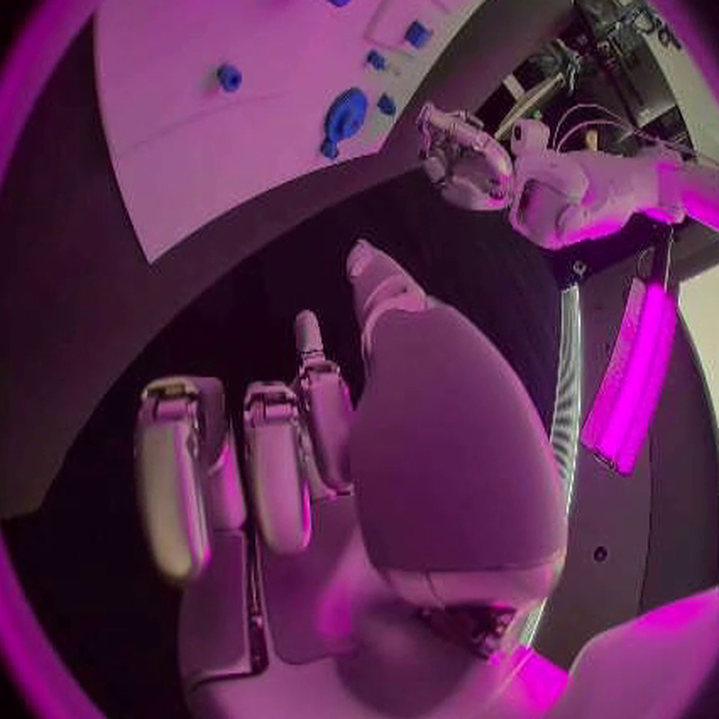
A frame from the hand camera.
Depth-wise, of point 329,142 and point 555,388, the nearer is point 329,142.
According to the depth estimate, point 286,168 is 23.7 cm from the camera.
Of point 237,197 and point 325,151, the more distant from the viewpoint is point 325,151.
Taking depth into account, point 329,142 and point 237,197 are 12.6 cm apart.
